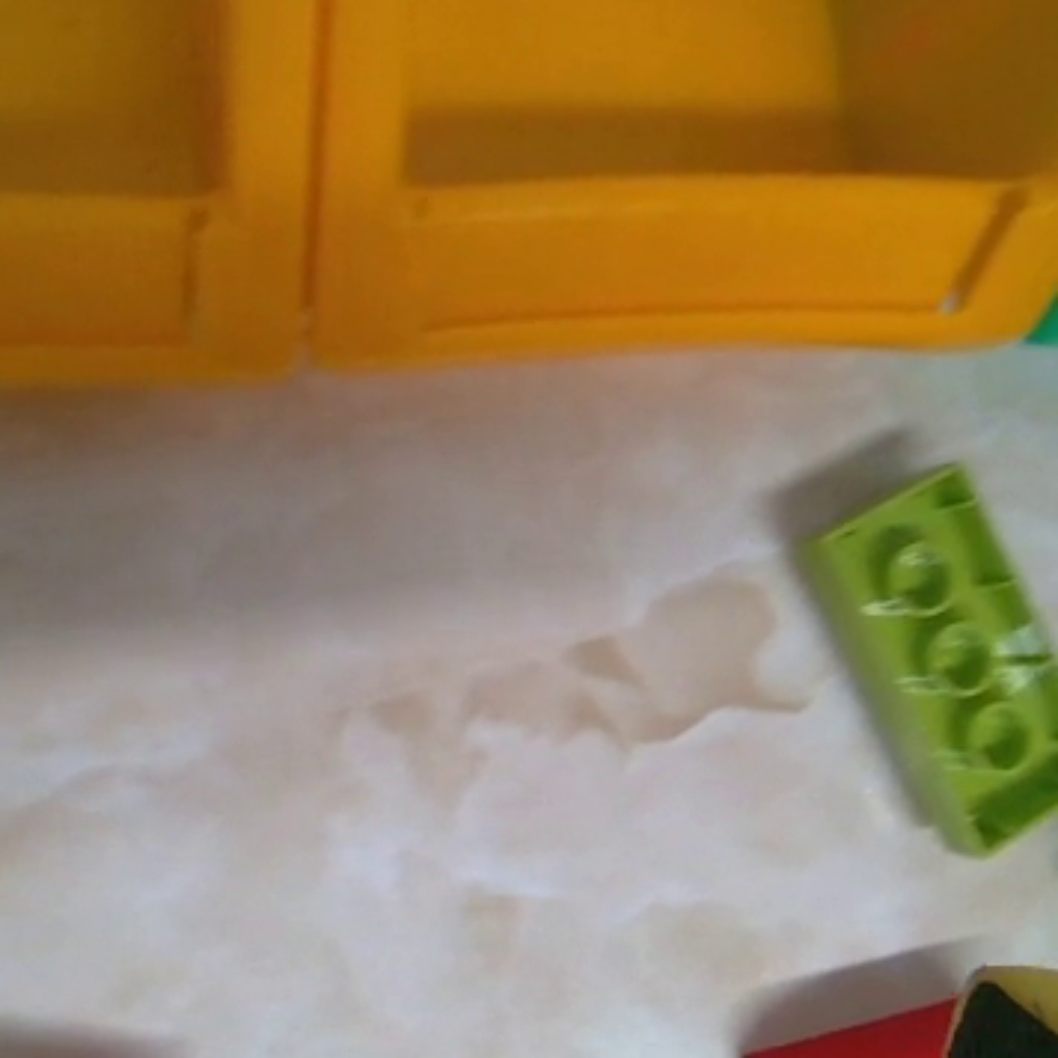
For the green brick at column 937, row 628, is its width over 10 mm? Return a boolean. true
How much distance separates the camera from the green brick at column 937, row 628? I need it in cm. 20.7 cm
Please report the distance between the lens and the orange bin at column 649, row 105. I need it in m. 0.212 m
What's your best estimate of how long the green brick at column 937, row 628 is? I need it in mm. 63 mm
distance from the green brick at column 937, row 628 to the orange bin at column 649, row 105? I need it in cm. 10.8 cm
